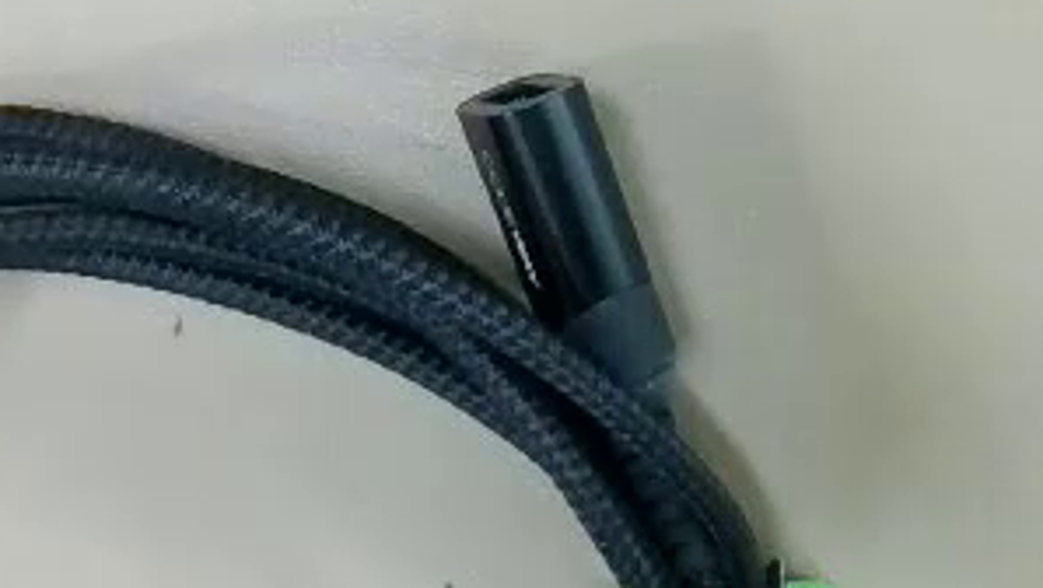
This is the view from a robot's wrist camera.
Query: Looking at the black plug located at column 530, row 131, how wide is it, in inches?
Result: 0.5
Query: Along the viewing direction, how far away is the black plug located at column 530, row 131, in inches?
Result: 4.8
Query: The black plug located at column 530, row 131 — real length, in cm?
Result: 3.2
